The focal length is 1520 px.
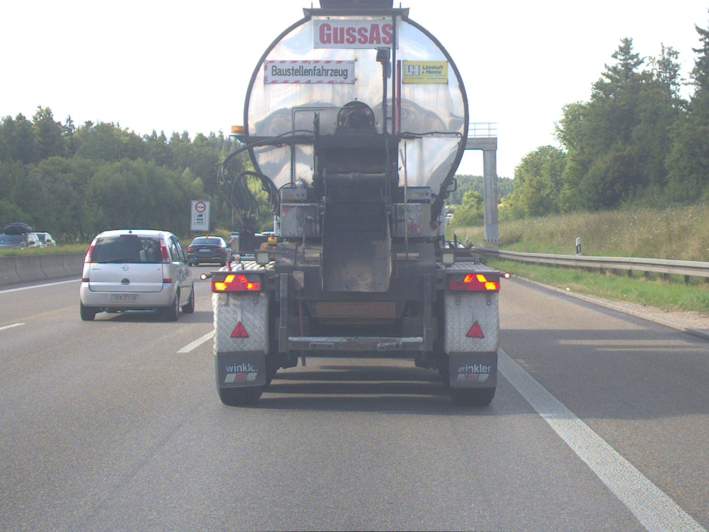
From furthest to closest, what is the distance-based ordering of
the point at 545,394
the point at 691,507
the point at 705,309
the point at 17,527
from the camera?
the point at 705,309, the point at 545,394, the point at 691,507, the point at 17,527

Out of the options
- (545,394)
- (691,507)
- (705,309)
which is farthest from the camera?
(705,309)

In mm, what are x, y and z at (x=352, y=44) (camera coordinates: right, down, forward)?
(-12, -1923, 13272)

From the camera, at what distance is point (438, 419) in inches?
491

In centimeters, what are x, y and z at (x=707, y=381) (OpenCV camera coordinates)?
(365, 118, 1569)

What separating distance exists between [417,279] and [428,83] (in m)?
1.81

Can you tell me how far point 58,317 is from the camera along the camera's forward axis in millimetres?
27054

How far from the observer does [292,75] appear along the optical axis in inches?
520

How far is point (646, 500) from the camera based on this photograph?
866cm

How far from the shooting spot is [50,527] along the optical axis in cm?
779

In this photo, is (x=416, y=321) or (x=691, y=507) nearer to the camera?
(x=691, y=507)

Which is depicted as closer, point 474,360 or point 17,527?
point 17,527

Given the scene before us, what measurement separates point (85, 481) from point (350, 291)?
12.8 ft

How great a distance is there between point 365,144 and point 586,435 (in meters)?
3.25

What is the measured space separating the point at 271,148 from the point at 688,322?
1389 centimetres

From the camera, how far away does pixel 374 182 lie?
1297cm

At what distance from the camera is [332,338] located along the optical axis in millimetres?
14378

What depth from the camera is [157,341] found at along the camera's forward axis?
2129 cm

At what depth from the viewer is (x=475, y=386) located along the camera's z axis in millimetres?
12544

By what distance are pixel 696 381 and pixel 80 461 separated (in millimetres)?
7791

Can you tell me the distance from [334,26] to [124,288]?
12.7 m

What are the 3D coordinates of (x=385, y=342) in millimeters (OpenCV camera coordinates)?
(267, 644, 12970)

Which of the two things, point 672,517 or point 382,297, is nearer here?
point 672,517
